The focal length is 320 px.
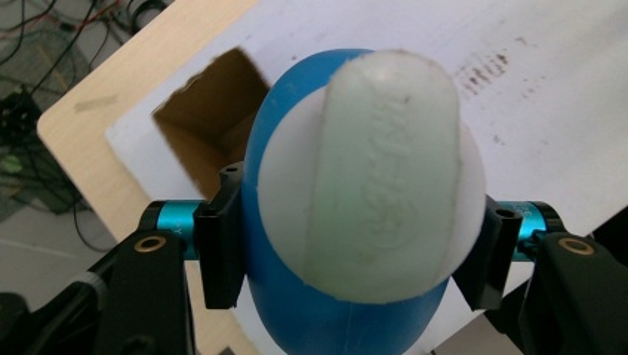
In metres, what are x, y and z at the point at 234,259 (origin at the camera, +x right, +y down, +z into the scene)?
(-0.021, 0.023, 0.087)

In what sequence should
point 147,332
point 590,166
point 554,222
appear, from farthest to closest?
point 590,166, point 554,222, point 147,332

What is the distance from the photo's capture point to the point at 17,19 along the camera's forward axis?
1.26m

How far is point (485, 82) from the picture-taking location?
0.40m

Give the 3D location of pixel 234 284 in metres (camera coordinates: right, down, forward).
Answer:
(-0.021, 0.030, 0.088)

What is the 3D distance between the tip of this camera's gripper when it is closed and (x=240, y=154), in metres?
0.33

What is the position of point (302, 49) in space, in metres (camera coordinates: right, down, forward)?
(-0.013, -0.167, 0.418)

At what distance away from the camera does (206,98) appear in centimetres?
32.3

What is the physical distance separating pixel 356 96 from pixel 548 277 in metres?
0.06

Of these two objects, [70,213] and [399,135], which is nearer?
[399,135]

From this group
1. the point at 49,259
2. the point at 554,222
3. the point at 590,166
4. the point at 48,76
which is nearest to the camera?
the point at 554,222

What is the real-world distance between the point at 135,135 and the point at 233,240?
42.0cm

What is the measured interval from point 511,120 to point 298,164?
1.384ft

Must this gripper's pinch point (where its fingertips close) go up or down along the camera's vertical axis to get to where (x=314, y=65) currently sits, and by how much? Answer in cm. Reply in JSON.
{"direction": "up", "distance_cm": 3.8}

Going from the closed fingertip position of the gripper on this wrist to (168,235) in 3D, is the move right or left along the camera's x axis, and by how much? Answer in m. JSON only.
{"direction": "left", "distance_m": 0.044}

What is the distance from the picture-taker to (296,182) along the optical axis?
2.57 inches

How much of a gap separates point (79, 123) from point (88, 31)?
1.08 m

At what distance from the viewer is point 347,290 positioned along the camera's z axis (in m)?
0.06

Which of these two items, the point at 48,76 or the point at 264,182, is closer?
the point at 264,182

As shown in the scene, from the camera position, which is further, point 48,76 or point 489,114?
point 48,76

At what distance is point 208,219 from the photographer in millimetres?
79

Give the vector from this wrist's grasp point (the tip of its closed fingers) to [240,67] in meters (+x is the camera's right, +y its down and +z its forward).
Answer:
(-0.078, -0.110, 0.189)

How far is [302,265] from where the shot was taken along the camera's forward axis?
0.06m

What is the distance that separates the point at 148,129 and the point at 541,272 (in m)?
0.46

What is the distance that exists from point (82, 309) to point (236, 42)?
0.42 m

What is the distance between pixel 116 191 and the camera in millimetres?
439

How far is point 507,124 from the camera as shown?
1.305 feet
